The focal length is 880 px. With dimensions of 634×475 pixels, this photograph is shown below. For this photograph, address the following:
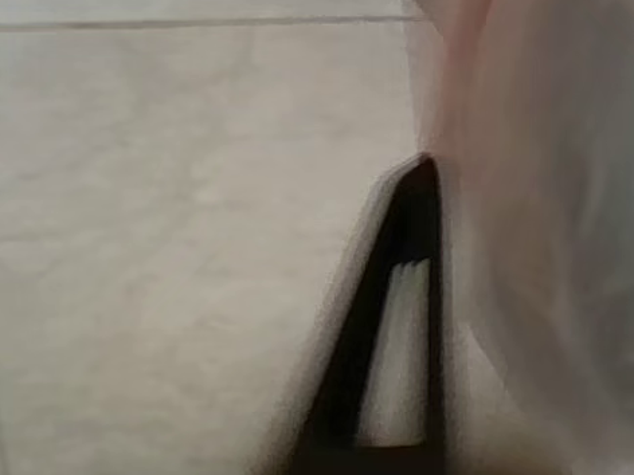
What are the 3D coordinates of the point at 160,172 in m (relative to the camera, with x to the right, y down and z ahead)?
(-0.066, -0.029, 0.398)

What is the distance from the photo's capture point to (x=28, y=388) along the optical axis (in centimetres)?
45.5

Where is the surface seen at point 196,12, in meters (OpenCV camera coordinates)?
(-0.046, -0.089, 0.356)

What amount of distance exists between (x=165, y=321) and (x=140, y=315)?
1.3cm

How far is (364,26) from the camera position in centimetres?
38.1

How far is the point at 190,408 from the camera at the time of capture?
505mm

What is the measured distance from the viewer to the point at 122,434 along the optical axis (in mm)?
499

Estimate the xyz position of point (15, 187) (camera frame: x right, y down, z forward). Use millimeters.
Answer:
(-120, -21, 382)

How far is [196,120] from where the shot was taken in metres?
0.386

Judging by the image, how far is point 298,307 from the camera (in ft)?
1.580

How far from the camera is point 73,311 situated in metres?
0.433

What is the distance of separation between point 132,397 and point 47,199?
13.7 centimetres

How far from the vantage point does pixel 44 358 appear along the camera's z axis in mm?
448

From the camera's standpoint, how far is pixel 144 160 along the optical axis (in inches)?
15.42
